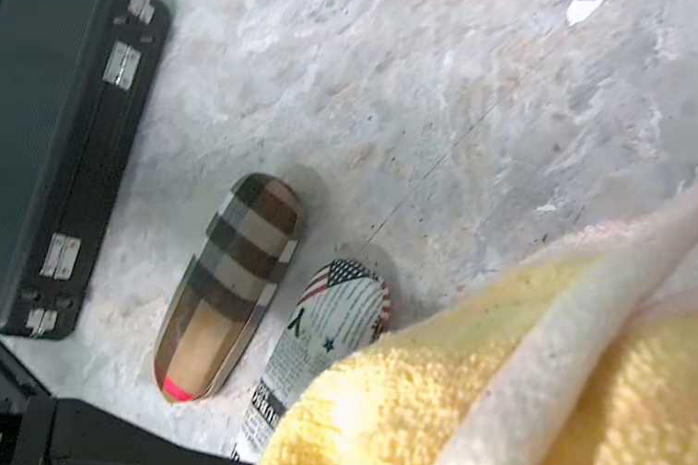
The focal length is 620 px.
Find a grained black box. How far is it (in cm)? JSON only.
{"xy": [27, 185], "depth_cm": 52.4}
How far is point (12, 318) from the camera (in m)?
0.509
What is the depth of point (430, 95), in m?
0.413
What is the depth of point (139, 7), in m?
0.558
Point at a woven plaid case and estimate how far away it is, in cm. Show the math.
Pixel: (224, 296)
Endpoints: (170, 400), (280, 181)
Size in the image = sqrt((280 - 170)**2 + (400 - 181)**2) = 245 px
Physical size ~ 16.2 cm
Depth = focal length * physical size / size in the image = 620 * 16.2 / 245 = 41.0 cm
